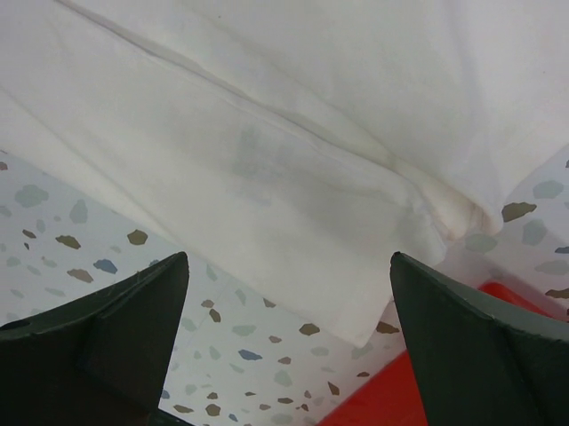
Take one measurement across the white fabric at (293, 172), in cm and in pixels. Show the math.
Actual span: about 30.1 cm
Edge pixels: (50, 172), (529, 172)
Span in the image = 529 - 50 = 479 px
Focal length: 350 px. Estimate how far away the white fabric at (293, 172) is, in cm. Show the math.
Depth = focal length * actual span / span in the image = 350 * 30.1 / 479 = 22.0 cm
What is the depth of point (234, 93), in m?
0.196
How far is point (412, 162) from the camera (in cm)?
20.2
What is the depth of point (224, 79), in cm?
19.4
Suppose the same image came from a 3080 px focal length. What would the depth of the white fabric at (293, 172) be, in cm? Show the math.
Depth = focal length * actual span / span in the image = 3080 * 30.1 / 479 = 193.5 cm
